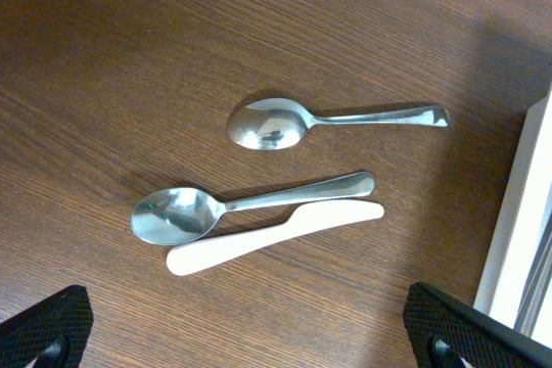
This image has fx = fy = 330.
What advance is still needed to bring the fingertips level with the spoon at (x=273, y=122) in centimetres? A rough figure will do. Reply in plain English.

Along the gripper's pointing direction, the spoon at (x=273, y=122) lies ahead of the fingertips by 19 centimeters.

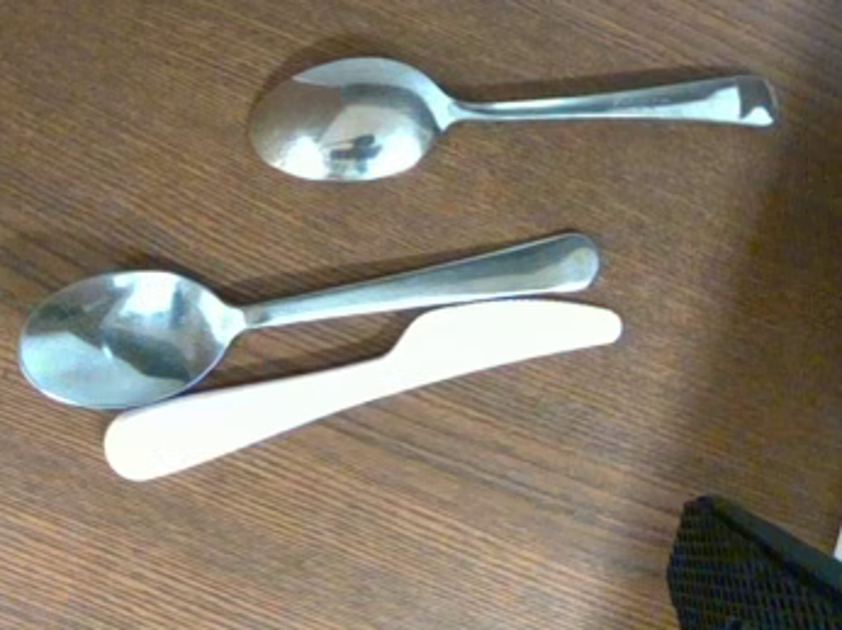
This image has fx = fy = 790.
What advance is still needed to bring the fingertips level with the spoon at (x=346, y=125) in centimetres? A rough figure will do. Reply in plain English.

Along the gripper's pointing direction, the spoon at (x=346, y=125) lies ahead of the fingertips by 19 centimeters.

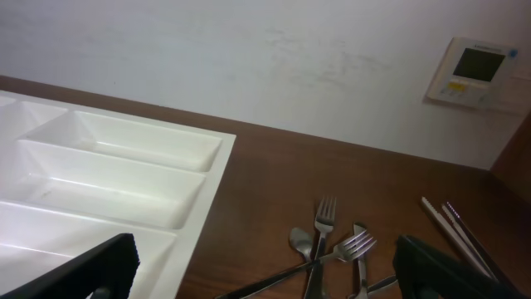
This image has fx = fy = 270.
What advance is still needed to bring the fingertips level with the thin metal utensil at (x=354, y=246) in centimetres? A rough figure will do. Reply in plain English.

Along the gripper's pointing direction, the thin metal utensil at (x=354, y=246) lies ahead of the fingertips by 19 centimeters.

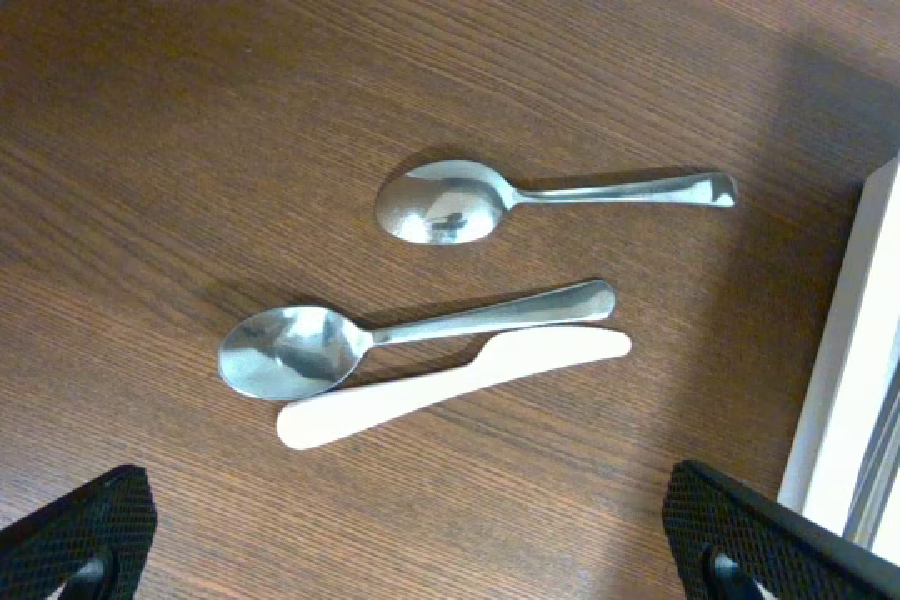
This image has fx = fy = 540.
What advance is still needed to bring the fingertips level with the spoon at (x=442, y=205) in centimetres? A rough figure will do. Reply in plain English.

Along the gripper's pointing direction, the spoon at (x=442, y=205) lies ahead of the fingertips by 19 centimeters.

